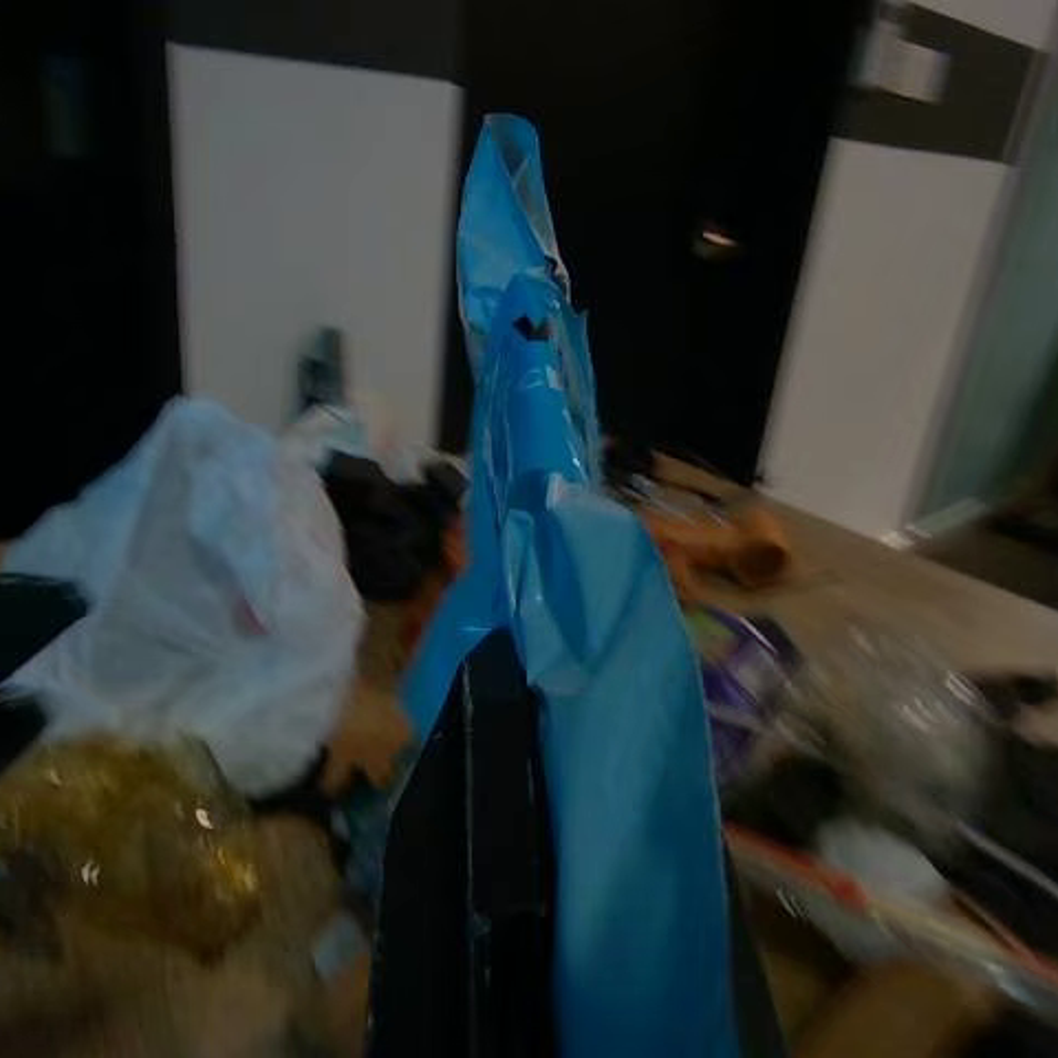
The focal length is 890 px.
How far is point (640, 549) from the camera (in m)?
0.085
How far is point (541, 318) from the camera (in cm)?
13.7
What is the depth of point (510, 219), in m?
0.157
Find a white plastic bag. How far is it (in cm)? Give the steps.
Location: (203, 549)
Opposite edges: (27, 535), (356, 637)
Size in the image = √((356 − 27)² + (637 − 535)²) = 344 px
True size ≈ 15.7 cm
Distance from the camera = focal length × true size / size in the image = 890 × 15.7 / 344 = 40.6 cm
